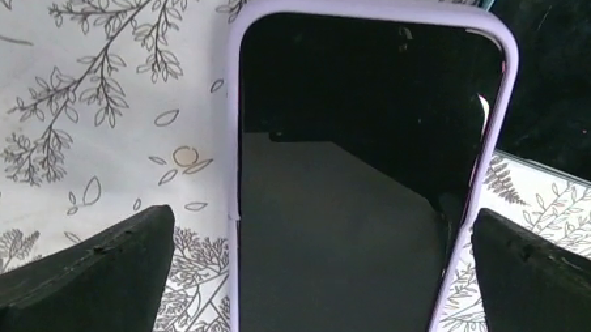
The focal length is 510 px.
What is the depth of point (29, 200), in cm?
15.7
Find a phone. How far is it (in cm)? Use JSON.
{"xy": [369, 98], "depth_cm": 13.6}
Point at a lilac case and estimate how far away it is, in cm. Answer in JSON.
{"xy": [281, 0], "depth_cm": 12.3}
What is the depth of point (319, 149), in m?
0.14
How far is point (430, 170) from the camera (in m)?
0.15
